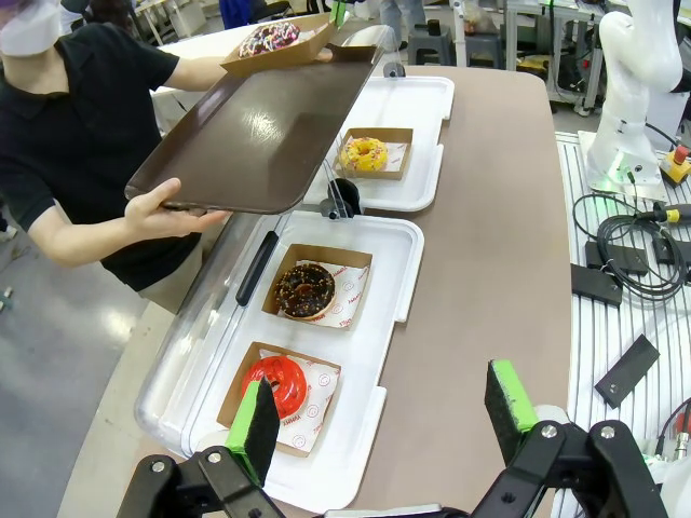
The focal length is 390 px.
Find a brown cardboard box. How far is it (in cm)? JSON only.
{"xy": [300, 53], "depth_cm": 44.6}
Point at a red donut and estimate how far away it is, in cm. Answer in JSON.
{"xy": [284, 375], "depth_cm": 50.5}
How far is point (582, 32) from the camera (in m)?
1.866
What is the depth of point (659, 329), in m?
0.583
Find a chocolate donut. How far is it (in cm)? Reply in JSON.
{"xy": [306, 290], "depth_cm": 58.7}
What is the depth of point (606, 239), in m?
0.706
